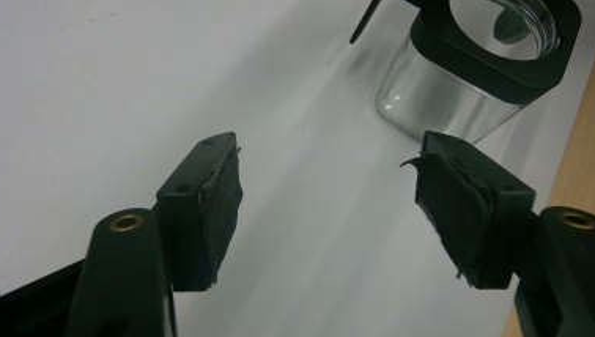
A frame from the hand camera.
- Would you say the spot at pixel (x=62, y=277) lies more than 0.05 m from where the camera is?
1: No
2: Yes
- 2
- Which is nearer to us in this shot, the spot at pixel (x=109, y=122) or the spot at pixel (x=347, y=37)?
1: the spot at pixel (x=109, y=122)
2: the spot at pixel (x=347, y=37)
- 1
- Estimate, in the real 3D scene, the distance from the spot at pixel (x=347, y=37) to the spot at pixel (x=569, y=87).
1: 0.52 m
2: 0.19 m
3: 0.26 m
4: 0.37 m
- 2
- If you stretched a string from the spot at pixel (x=109, y=122) straight to the spot at pixel (x=546, y=186), how long would it be?
1: 0.45 m
2: 0.29 m
- 2
- Nearer to camera: the spot at pixel (x=569, y=87), or the spot at pixel (x=556, y=208)?
1: the spot at pixel (x=569, y=87)
2: the spot at pixel (x=556, y=208)
- 2
- What's the range from the camera to the spot at pixel (x=372, y=84)?
1: 0.25 m
2: 0.53 m
3: 0.11 m
- 1
- Where along the depth axis is the spot at pixel (x=546, y=186), counting from the camera?
1: 0.23 m
2: 0.13 m
3: 0.40 m
4: 0.08 m
- 1
